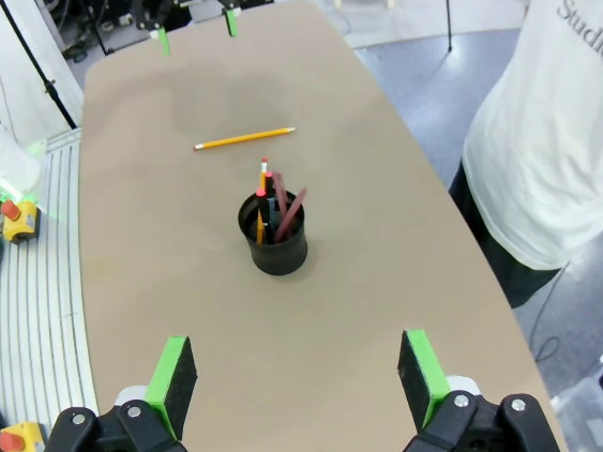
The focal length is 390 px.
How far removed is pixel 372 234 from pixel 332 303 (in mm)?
122

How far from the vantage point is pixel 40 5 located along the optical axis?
2.199m

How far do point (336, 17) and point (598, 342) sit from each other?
2480mm

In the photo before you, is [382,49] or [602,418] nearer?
[602,418]

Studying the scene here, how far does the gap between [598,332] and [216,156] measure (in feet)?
5.571

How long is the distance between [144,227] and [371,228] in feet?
1.174

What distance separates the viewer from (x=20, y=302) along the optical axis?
2.228 ft

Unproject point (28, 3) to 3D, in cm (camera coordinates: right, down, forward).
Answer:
(-134.9, -111.9, 135.5)

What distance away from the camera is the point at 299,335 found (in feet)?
1.644

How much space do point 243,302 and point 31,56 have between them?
0.962 metres

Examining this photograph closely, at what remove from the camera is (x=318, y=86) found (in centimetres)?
72.8

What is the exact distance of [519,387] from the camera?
0.442m

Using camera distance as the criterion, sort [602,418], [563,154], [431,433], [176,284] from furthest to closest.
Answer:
[602,418]
[176,284]
[563,154]
[431,433]

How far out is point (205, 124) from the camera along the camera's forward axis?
693 mm

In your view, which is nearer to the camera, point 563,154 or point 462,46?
point 563,154

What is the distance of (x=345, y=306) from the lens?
51.7 centimetres

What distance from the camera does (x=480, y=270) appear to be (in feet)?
1.736

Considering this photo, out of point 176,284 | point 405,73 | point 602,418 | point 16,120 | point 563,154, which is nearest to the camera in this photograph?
point 563,154

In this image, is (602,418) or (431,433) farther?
(602,418)

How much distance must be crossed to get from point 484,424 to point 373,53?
95.85 inches

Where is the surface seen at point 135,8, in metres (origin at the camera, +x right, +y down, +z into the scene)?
(-0.209, -0.279, 0.410)

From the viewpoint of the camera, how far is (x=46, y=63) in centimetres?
157.6

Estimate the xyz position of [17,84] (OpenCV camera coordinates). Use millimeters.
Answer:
(-1309, -666, 1373)
